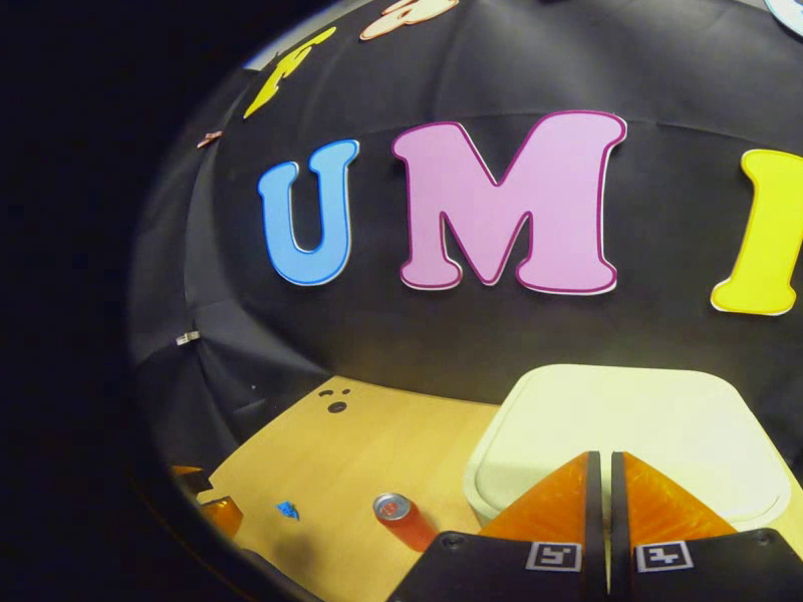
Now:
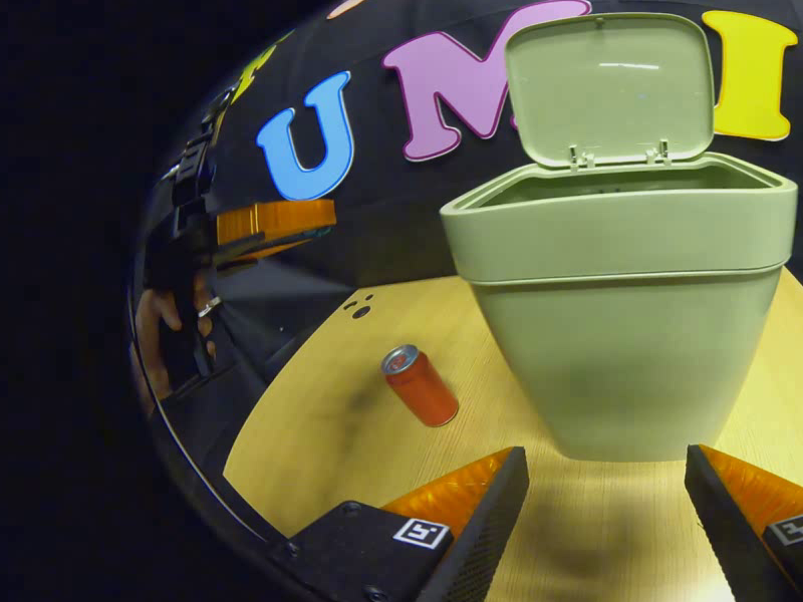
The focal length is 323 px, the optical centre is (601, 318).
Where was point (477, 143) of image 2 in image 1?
[477, 286]
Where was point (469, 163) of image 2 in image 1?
[465, 302]
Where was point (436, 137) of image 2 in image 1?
[435, 268]
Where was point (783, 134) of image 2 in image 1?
[786, 308]
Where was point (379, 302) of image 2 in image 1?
[356, 402]
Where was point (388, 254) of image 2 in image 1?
[370, 360]
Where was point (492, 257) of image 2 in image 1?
hidden
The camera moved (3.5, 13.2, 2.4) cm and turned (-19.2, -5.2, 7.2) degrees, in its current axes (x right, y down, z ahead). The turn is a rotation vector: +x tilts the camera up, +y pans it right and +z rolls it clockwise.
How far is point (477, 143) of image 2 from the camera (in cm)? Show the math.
Match in image 1: (477, 286)
Lens distortion: too large to triangulate
Estimated depth ≈ 42.9 cm
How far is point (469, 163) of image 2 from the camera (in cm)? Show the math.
Match in image 1: (465, 302)
Lens distortion: too large to triangulate
Estimated depth ≈ 45.9 cm
